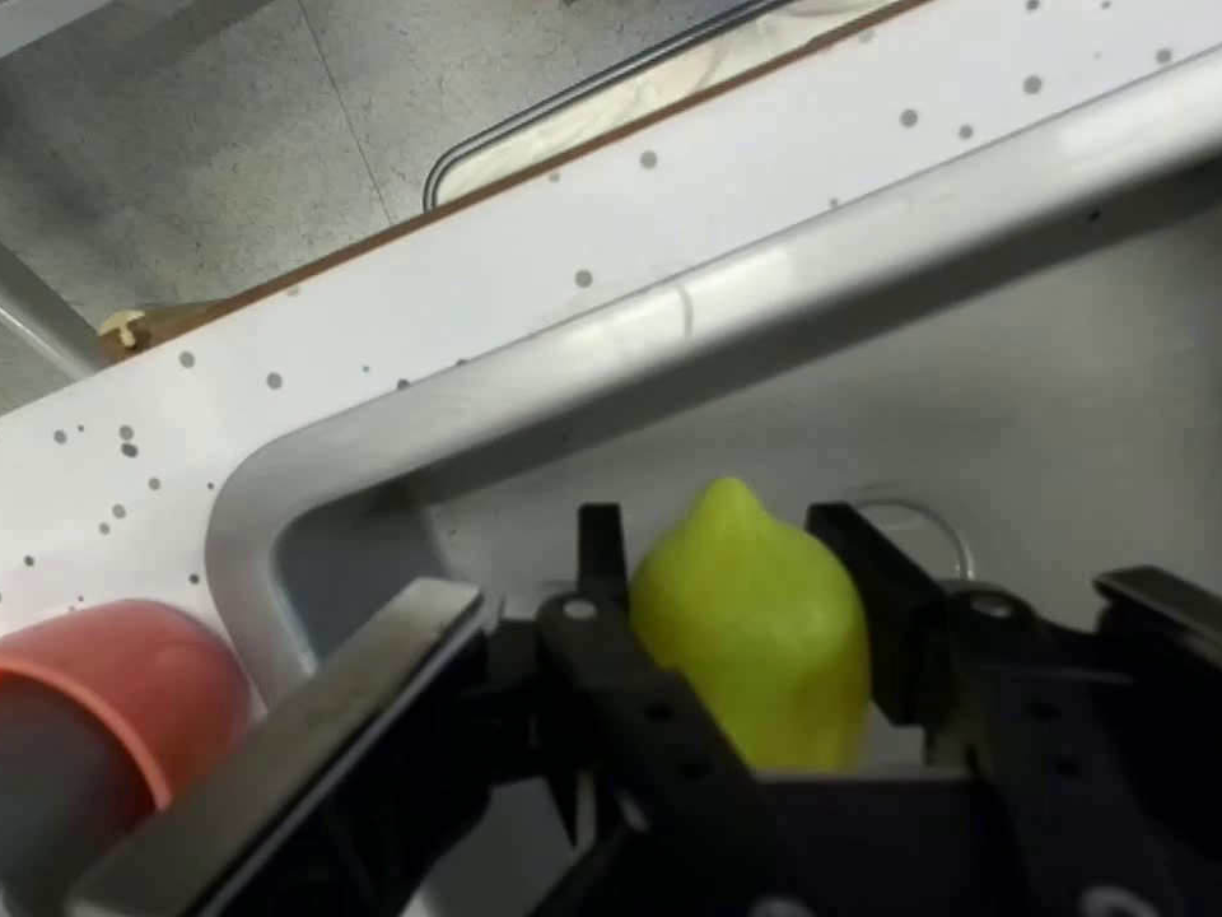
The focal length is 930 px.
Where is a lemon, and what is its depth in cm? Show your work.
Position in the image: (745, 603)
Edge pixels: (673, 528), (861, 738)
Size in pixels = sqrt((861 - 673)^2 + (738 - 528)^2) = 282 px
Actual size ≈ 4.5 cm
Distance = focal length * actual size / size in pixels = 930 * 4.5 / 282 = 14.8 cm
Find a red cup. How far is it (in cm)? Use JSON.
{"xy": [129, 657], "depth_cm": 16.1}
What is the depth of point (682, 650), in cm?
15.0
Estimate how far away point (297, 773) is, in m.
0.093
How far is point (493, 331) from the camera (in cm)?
15.9
